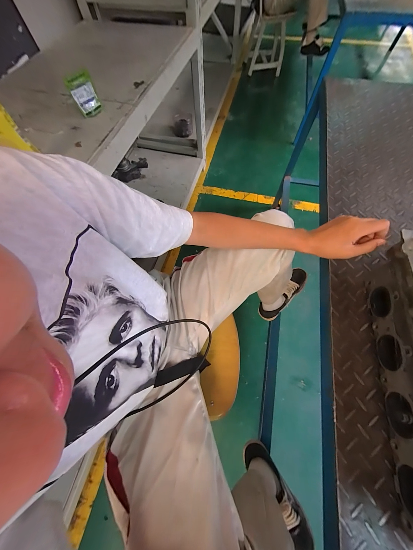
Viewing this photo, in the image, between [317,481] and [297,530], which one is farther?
[317,481]

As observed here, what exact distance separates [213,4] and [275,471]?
7.121ft

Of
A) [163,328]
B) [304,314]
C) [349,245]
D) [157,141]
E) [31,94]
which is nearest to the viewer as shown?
[349,245]

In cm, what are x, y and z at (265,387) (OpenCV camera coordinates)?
(23.0, 44.2, 73.5)

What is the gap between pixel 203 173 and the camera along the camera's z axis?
1508mm

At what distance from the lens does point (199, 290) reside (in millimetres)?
471

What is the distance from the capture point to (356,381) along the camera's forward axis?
1.131 ft

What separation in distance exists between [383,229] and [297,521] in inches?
31.51

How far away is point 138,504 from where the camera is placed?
29.6 centimetres

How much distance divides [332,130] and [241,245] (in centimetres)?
56.9

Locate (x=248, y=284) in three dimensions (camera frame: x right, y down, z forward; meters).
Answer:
(0.102, 0.022, 0.460)

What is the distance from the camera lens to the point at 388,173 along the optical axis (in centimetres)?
53.6

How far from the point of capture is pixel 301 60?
1.798 m

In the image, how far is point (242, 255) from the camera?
43.2cm

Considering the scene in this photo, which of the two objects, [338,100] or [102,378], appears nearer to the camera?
[102,378]

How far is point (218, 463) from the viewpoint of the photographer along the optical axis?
0.358 m

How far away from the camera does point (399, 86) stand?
0.675 meters

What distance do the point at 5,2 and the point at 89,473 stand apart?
1908 mm

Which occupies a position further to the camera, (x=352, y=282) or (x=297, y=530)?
(x=297, y=530)

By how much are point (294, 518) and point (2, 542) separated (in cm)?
71.3

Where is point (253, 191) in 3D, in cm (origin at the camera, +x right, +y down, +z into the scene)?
(36.4, -64.3, 145.5)

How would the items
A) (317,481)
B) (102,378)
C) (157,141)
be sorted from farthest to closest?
(157,141) > (317,481) > (102,378)

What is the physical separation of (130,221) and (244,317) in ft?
3.137
